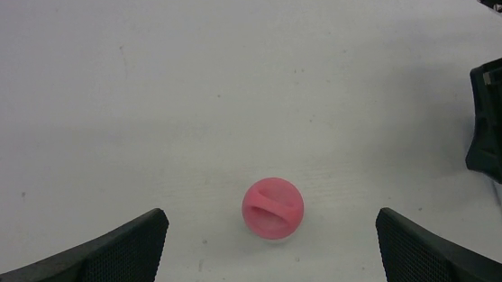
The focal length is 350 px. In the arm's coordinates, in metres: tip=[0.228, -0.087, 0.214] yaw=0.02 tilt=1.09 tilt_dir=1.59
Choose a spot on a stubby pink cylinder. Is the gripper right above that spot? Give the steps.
Stubby pink cylinder: pixel (273, 209)
Spot straight below the gripper: (275, 252)
Error right in the picture ≈ 0.000 m
Error up in the picture ≈ 0.022 m
Picture right, in the arm's axes = (cos(yaw), sin(yaw)) = (cos(0.02), sin(0.02)) = (1.000, 0.020)
Picture up, in the arm's axes = (-sin(yaw), cos(yaw)) = (-0.020, 1.000)
Move = error right · picture right + error up · picture up = 0.000 · (1.000, 0.020) + 0.022 · (-0.020, 1.000) = (0.000, 0.022) m
Goal = tip + move = (0.228, -0.087) + (0.000, 0.022) = (0.228, -0.065) m
Length of the move = √(0.000² + 0.022²) = 0.022 m
Lined up (within 0.02 m)? 0.022 ≥ 0.02, so no
